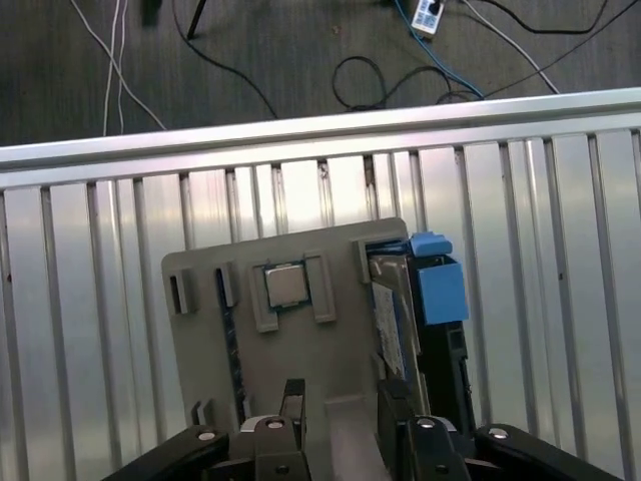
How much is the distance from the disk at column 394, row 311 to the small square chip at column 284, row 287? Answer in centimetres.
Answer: 11.9
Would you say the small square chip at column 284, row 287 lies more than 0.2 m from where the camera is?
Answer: Yes.
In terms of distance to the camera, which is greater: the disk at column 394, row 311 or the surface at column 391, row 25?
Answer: surface at column 391, row 25
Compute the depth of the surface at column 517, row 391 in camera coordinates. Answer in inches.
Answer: 13.5
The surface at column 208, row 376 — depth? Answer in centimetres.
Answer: 32.9
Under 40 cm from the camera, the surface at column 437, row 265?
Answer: Yes.
